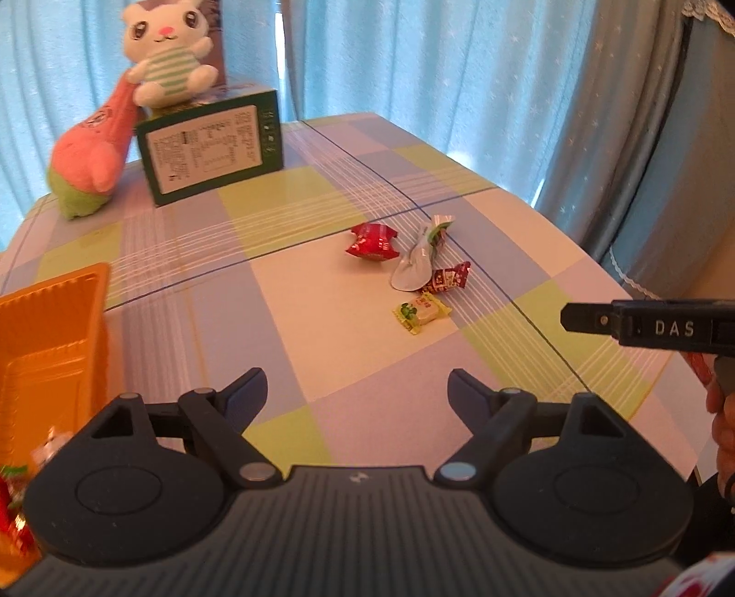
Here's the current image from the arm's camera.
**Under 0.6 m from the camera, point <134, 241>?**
yes

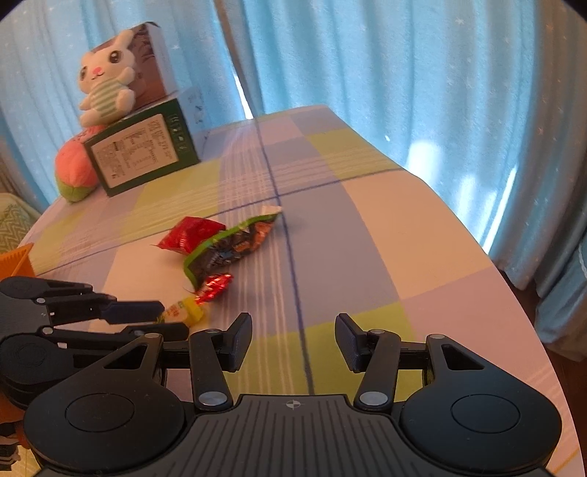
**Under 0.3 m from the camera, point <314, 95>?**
no

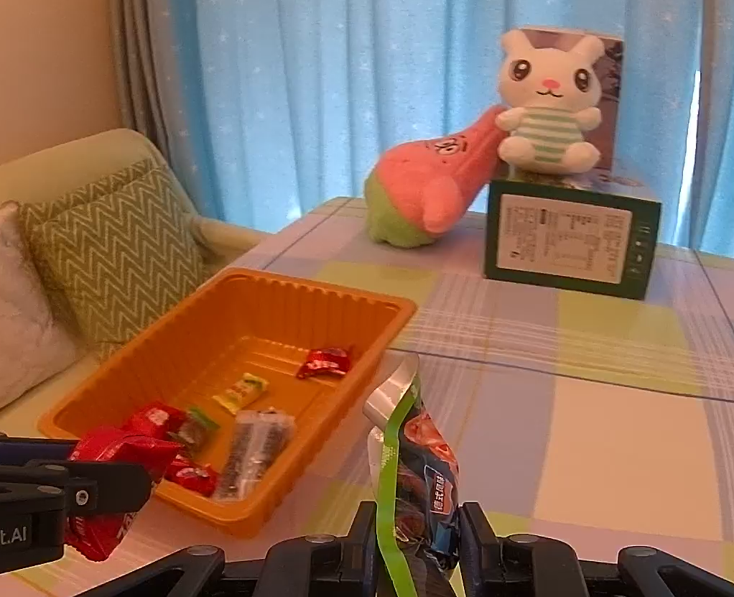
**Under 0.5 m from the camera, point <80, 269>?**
no

